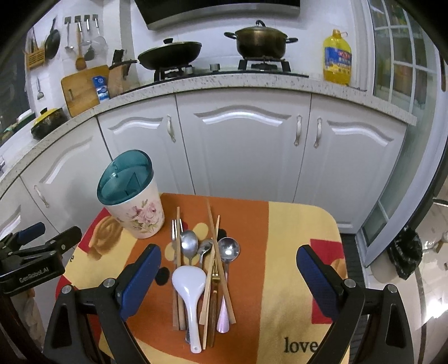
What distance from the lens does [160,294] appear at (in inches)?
9.25

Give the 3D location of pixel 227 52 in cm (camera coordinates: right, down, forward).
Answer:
(1.4, -86.5, 74.9)

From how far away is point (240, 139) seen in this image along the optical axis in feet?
1.863

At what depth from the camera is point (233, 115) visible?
51.4 cm

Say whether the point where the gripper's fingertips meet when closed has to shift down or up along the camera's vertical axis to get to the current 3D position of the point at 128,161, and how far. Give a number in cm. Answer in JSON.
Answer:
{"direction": "up", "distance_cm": 11.3}

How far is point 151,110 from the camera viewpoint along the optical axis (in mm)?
540

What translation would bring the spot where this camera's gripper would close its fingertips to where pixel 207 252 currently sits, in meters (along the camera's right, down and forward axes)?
(-0.034, 0.058, 0.166)

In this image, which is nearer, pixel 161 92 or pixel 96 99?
pixel 161 92

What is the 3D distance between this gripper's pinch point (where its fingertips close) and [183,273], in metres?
0.155

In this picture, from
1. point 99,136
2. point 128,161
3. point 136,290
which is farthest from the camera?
point 99,136

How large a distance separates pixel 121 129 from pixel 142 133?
0.392 ft

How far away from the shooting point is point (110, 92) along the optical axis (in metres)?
0.766

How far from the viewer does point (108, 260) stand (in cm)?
28.1

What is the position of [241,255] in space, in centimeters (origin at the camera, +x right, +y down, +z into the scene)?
(2.7, 9.7, 28.5)

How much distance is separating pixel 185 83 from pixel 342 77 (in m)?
0.815

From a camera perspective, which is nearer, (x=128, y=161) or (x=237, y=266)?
(x=237, y=266)

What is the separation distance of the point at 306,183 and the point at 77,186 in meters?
0.972

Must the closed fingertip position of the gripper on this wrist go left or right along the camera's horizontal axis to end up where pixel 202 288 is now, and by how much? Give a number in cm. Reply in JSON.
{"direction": "left", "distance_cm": 3.7}

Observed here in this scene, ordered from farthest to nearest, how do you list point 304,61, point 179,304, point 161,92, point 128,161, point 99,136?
point 304,61, point 99,136, point 161,92, point 128,161, point 179,304

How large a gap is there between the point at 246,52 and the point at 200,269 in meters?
0.793

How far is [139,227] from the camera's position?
0.294m

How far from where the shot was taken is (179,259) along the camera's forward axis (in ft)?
0.889

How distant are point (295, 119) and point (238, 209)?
1.158 ft

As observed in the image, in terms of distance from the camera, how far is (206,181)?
2.395ft

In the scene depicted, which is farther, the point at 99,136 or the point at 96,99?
the point at 96,99

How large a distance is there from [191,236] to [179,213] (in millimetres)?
67

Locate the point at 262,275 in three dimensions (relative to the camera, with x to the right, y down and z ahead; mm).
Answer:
(59, 123, 254)
